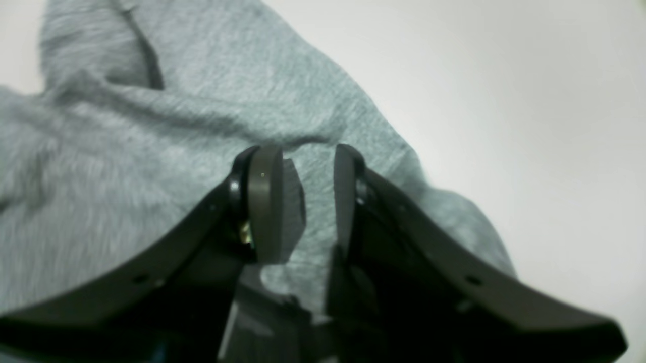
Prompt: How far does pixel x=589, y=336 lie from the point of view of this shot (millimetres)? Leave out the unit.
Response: 39

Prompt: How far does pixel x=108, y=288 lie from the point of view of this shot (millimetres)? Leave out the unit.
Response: 51

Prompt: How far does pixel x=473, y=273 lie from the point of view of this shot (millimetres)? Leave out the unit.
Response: 55

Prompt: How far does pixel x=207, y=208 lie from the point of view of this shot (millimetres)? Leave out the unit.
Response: 80

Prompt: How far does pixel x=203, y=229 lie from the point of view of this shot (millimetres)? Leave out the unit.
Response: 72

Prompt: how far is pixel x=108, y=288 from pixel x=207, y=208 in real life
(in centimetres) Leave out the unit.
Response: 3.2

